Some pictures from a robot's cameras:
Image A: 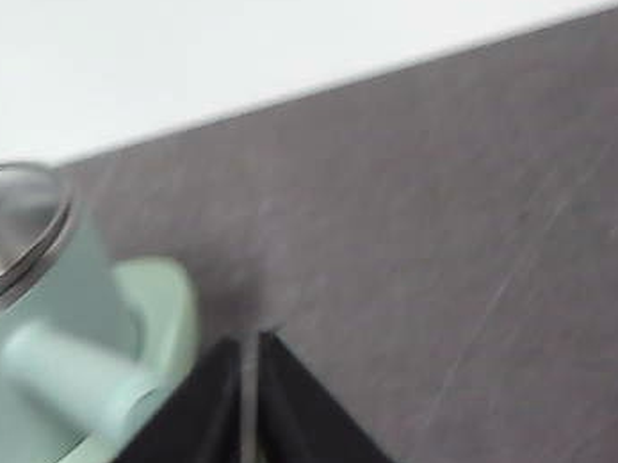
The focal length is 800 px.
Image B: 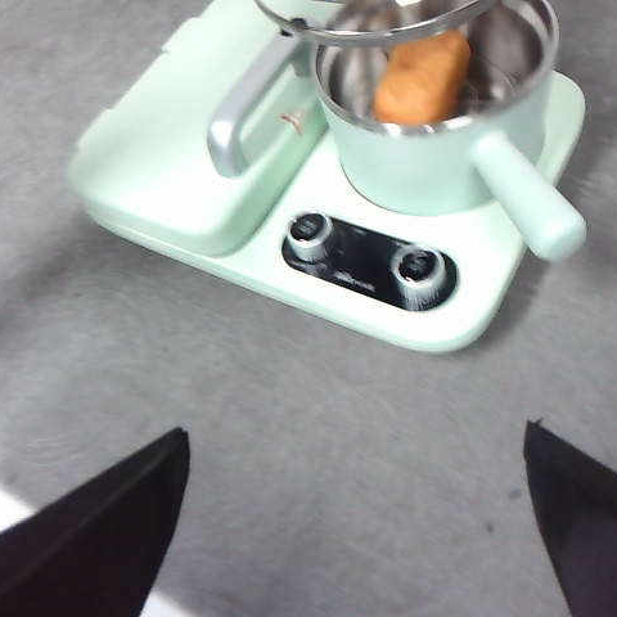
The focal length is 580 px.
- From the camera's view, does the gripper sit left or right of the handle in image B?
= left
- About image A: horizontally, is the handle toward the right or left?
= left
